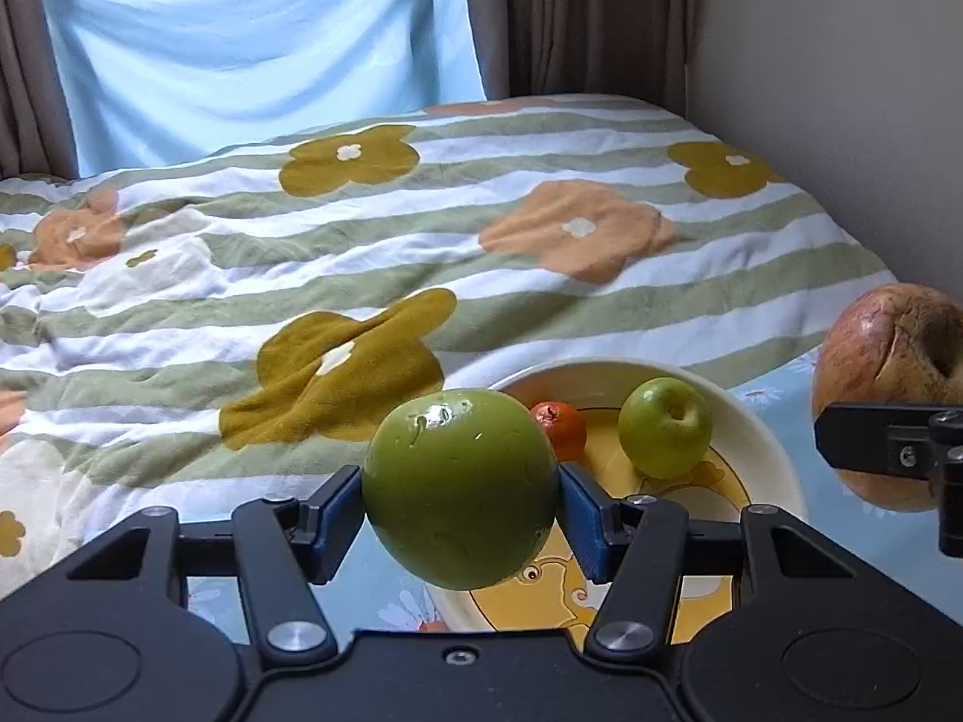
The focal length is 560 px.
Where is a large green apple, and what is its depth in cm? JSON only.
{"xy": [459, 474], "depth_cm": 12.3}
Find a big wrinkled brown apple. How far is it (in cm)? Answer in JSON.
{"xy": [902, 343], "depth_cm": 11.5}
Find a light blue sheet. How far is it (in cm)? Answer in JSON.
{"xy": [314, 10], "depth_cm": 115.9}
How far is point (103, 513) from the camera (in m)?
0.48
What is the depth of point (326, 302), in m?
0.71
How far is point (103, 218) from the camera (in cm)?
90.7
